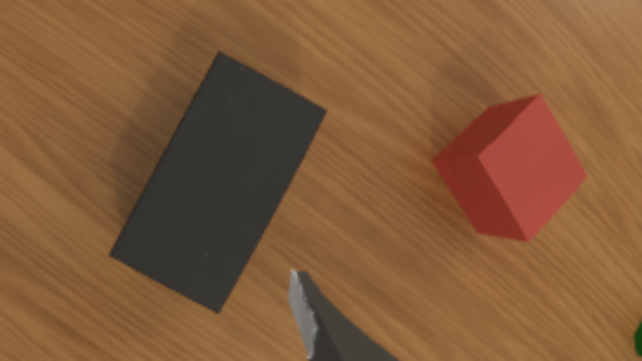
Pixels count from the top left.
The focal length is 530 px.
Operator: What's the camera's distance to point (17, 267)?
Robot: 255 mm.
Operator: How far is the cube at (511, 168) from me, looking through this camera?
Robot: 267 mm.
Operator: Camera-to-block at (218, 182) range?
Robot: 229 mm.
Operator: What distance is point (612, 251) from the camera at?
Robot: 355 mm.
Operator: Distance of point (636, 109) from camera < 500 mm? Yes or no?
Robot: Yes.
Operator: Say how far the block at (218, 182) is from the cube at (511, 168).
Robot: 151 mm.
